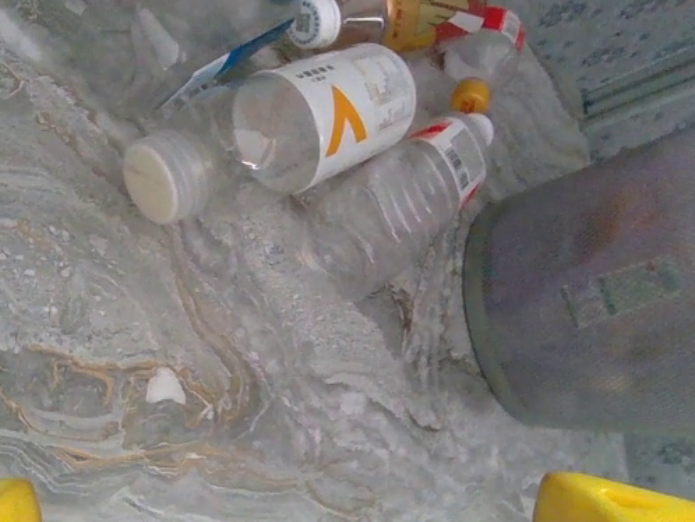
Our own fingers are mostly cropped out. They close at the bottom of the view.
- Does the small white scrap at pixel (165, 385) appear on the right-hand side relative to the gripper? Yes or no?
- no
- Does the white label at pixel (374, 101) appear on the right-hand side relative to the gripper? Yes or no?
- yes
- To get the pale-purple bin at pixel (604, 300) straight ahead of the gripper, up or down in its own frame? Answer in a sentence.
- For pointing at the pale-purple bin at pixel (604, 300), the required vertical shift in the gripper's own frame is down.
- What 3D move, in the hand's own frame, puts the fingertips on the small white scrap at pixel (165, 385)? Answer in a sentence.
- The TCP reaches the small white scrap at pixel (165, 385) after a tool-frame translation of 5.8 centimetres left, 8.2 centimetres down and 15.5 centimetres forward.
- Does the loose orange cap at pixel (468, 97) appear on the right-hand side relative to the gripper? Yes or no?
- yes
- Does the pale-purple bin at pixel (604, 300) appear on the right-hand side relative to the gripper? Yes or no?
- yes
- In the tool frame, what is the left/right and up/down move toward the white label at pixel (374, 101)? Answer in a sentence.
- The in-plane displacement from the gripper axis to the white label at pixel (374, 101) amounts to 5.0 centimetres right and 4.1 centimetres up.
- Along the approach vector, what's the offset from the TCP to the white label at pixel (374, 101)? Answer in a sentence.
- The along-axis distance from the fingertips to the white label at pixel (374, 101) works out to 25.0 centimetres.
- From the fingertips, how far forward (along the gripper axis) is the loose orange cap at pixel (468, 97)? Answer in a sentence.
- The along-axis distance from the fingertips to the loose orange cap at pixel (468, 97) works out to 39.9 centimetres.
